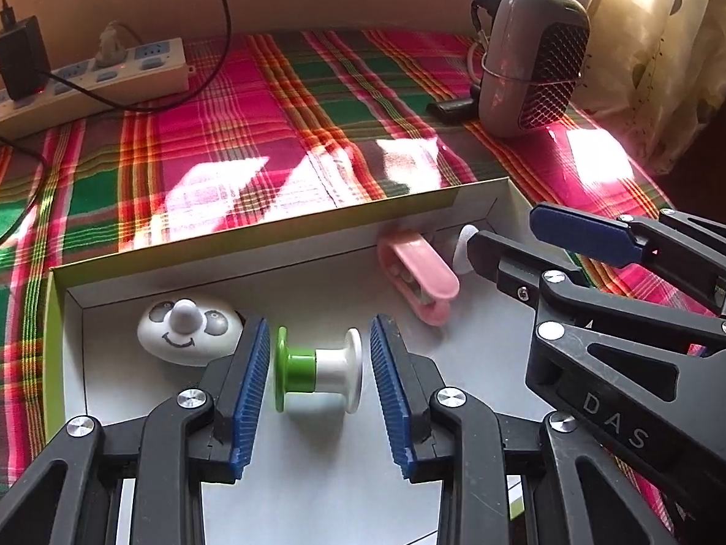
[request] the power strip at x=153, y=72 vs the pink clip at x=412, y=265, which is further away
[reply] the power strip
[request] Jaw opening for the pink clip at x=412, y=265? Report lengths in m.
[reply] ~0.026 meters
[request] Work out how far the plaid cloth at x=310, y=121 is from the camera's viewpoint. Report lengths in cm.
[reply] ~27.7 centimeters
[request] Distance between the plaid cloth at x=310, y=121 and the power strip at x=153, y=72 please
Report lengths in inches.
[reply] ~5.4 inches
